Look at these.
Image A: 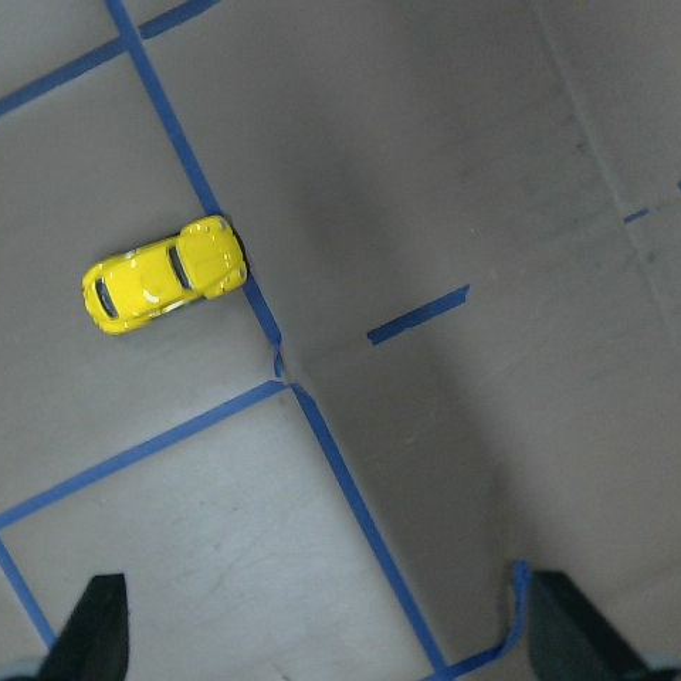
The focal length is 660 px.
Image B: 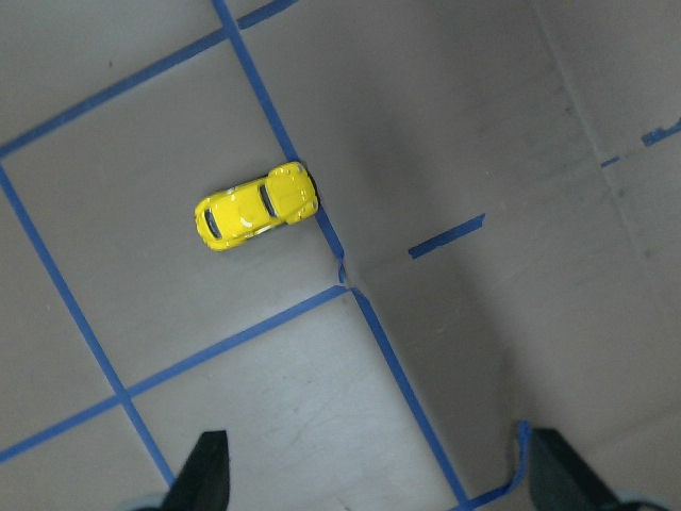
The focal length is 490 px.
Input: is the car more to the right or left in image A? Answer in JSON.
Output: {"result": "left"}
